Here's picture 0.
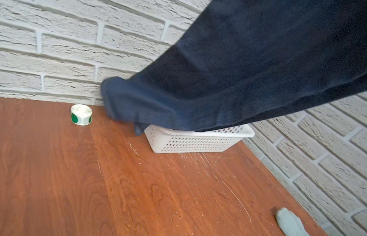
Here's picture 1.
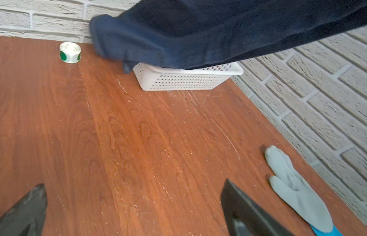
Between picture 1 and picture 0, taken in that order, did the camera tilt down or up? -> Up
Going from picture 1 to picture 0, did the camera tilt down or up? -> Up
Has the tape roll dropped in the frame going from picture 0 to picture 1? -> No
